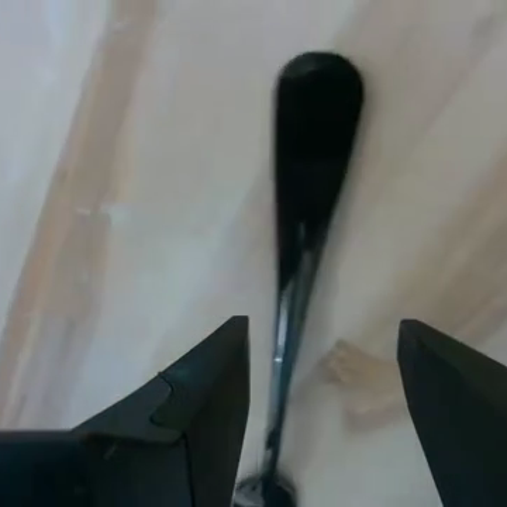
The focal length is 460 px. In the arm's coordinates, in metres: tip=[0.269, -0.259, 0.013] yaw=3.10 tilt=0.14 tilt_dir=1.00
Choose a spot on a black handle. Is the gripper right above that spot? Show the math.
Black handle: at (306, 211)
Going straight down, the gripper lands at: (325, 295)
Offset right in the picture ≈ -0.006 m
Offset up in the picture ≈ 0.026 m
Picture right, in the arm's axes = (cos(yaw), sin(yaw)) = (cos(3.10), sin(3.10)) = (-0.999, 0.042)
Picture up, in the arm's axes = (-sin(yaw), cos(yaw)) = (-0.042, -0.999)
Move = offset right · picture right + offset up · picture up = -0.006 · (-0.999, 0.042) + 0.026 · (-0.042, -0.999) = (0.005, -0.026) m
New position = tip + move = (0.269, -0.259) + (0.005, -0.026) = (0.274, -0.285) m
Length of the move = √(0.005² + (-0.026)²) = 0.026 m
Lined up (within 0.02 m)? 0.026 ≥ 0.02, so no
